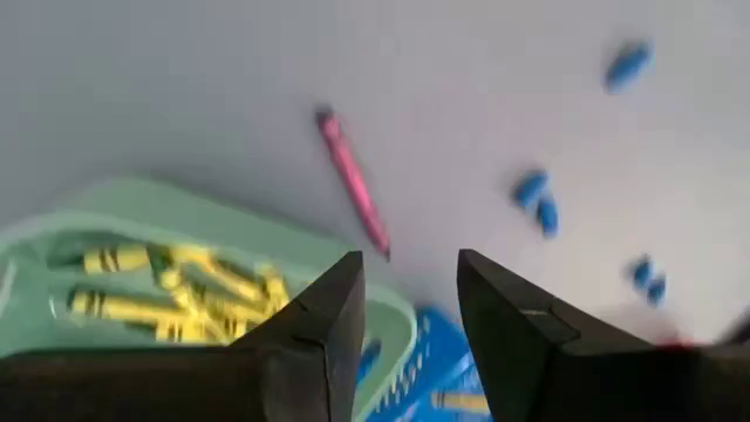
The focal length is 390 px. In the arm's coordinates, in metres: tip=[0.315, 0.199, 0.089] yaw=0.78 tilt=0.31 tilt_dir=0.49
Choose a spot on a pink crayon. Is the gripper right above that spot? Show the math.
Pink crayon: pixel (329, 123)
Where the gripper would land: (343, 171)
Offset right in the image: about -0.006 m
Offset up in the image: about 0.024 m
Image right, in the arm's axes = (cos(yaw), sin(yaw)) = (cos(0.78), sin(0.78)) = (0.711, 0.703)
Image up, in the arm's axes = (-sin(yaw), cos(yaw)) = (-0.703, 0.711)
Move = offset right * image right + offset up * image up = -0.006 * (0.711, 0.703) + 0.024 * (-0.703, 0.711) = (-0.021, 0.013) m
Goal = tip + move = (0.315, 0.199) + (-0.021, 0.013) = (0.294, 0.212) m
Length of the move = sqrt((-0.021)^2 + 0.013^2) = 0.025 m
Lined up (within 0.02 m)? 0.025 >= 0.02, so no
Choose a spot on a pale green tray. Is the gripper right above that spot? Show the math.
Pale green tray: pixel (38, 328)
Where the gripper would land: (343, 171)
Offset right in the image: about -0.143 m
Offset up in the image: about -0.057 m
Image right, in the arm's axes = (cos(yaw), sin(yaw)) = (cos(0.78), sin(0.78)) = (0.711, 0.703)
Image up, in the arm's axes = (-sin(yaw), cos(yaw)) = (-0.703, 0.711)
Move = offset right * image right + offset up * image up = -0.143 * (0.711, 0.703) + (-0.057) * (-0.703, 0.711) = (-0.062, -0.141) m
Goal = tip + move = (0.315, 0.199) + (-0.062, -0.141) = (0.253, 0.058) m
Length of the move = sqrt((-0.062)^2 + (-0.141)^2) = 0.154 m
Lined up (within 0.02 m)? 0.154 >= 0.02, so no
